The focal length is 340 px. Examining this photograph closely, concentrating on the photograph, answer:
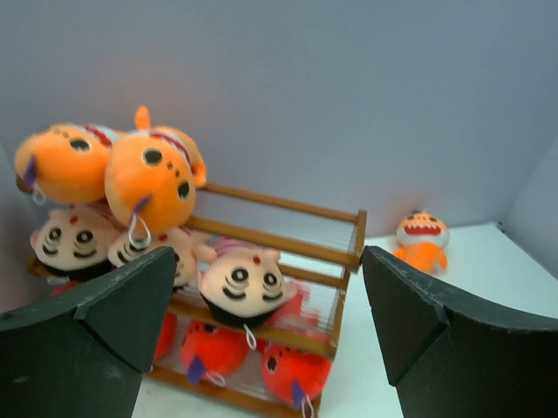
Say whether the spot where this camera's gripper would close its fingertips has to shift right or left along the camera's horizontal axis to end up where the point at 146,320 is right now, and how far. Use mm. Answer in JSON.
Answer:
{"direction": "left", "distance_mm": 41}

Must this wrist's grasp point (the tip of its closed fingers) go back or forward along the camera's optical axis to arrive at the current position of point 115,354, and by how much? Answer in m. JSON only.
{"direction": "back", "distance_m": 0.053}

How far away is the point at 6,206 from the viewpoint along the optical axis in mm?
537

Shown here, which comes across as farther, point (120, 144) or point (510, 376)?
point (120, 144)

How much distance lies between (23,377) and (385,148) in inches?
30.04

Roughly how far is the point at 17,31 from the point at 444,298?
2.034 ft

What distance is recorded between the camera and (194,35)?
1.724 feet

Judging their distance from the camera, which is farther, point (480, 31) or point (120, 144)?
point (480, 31)

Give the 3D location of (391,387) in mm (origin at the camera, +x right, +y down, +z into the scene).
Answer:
(189, 300, 583)

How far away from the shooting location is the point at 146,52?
0.52 m

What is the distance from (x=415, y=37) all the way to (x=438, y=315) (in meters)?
0.67

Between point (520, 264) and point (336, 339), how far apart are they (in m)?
0.69

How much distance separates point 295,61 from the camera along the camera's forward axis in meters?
0.59

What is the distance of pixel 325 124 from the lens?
0.68 meters

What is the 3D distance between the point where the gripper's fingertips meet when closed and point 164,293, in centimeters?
4.6

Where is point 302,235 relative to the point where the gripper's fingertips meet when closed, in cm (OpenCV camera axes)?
(3.4, 1.3, 31.1)

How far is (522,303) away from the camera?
2.513ft

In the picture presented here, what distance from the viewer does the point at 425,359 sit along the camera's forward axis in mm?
86

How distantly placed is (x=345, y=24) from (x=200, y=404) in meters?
0.67

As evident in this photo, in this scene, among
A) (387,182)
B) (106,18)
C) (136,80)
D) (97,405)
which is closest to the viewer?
(97,405)

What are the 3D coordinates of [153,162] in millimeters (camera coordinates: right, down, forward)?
(-139, -56, 368)

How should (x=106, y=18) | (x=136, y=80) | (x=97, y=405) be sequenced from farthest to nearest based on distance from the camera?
(x=136, y=80) > (x=106, y=18) > (x=97, y=405)

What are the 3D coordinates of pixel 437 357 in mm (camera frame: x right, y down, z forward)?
(37, 34, 79)

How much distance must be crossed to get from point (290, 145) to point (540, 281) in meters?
0.70

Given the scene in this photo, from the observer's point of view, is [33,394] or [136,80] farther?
[136,80]

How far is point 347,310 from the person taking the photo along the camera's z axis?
0.71m

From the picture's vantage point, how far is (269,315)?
1.537 feet
